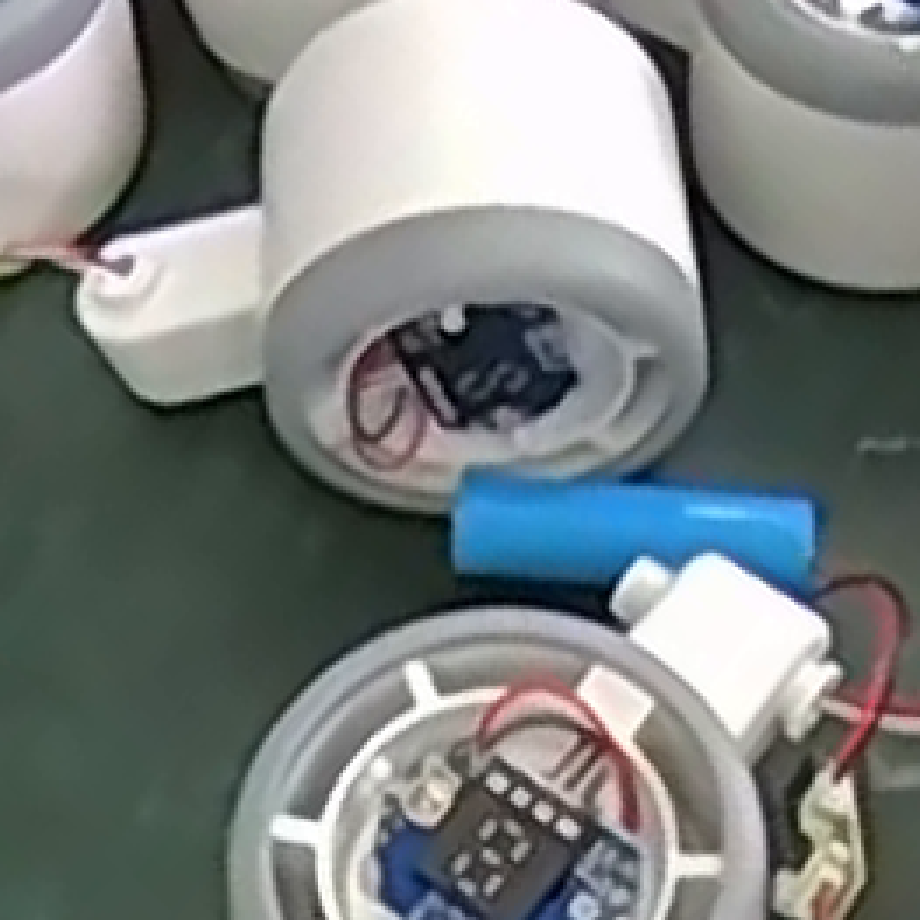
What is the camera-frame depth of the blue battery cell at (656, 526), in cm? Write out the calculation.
Edge pixels: (450, 524), (820, 545)
Real span across the line of sight ≈ 5.1 cm
Apparent span = √((820 − 450)² + (545 − 524)²) = 371 px
Focal length ≈ 2550 px
Depth = focal length × real span ÷ apparent span = 2550 × 5.1 ÷ 371 = 35.1 cm
